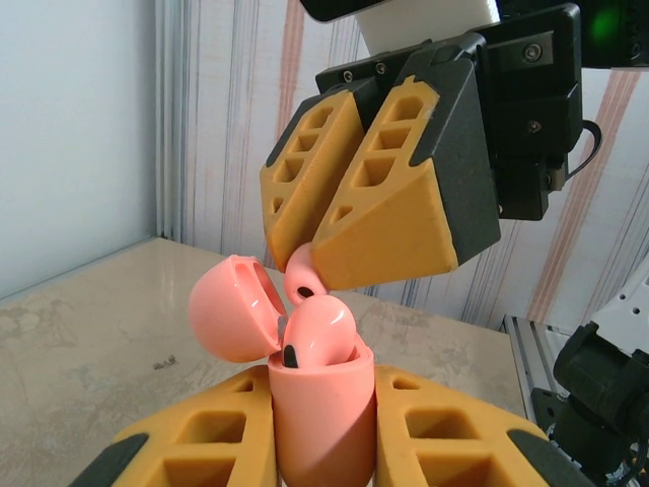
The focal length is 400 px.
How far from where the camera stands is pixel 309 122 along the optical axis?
0.468ft

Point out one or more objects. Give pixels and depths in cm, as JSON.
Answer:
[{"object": "lid", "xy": [231, 309], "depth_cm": 7.1}, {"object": "seated bud", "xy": [318, 335], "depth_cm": 7.6}, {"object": "case", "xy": [318, 411], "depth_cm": 6.9}]

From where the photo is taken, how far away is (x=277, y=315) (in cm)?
8.6

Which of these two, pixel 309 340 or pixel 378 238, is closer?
pixel 309 340

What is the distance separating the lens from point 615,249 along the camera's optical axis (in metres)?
0.640

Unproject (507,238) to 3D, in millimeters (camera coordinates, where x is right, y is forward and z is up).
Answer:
(326, 686, 3)

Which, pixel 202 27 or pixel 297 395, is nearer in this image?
pixel 297 395

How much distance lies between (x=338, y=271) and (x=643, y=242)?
2.390 feet

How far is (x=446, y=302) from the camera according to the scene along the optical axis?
75.2 centimetres

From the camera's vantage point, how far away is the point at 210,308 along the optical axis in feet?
0.238

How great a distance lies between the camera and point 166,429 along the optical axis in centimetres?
6.3

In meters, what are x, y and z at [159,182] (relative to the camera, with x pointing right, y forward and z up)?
(-0.350, 0.857, 0.128)

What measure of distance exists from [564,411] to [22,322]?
0.670 m

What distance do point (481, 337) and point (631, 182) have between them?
0.334 meters

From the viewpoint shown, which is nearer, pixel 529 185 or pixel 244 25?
pixel 529 185

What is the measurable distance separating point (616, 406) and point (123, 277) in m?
0.680

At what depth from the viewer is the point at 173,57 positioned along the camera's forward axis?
77.7 cm

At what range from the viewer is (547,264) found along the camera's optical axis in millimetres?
678
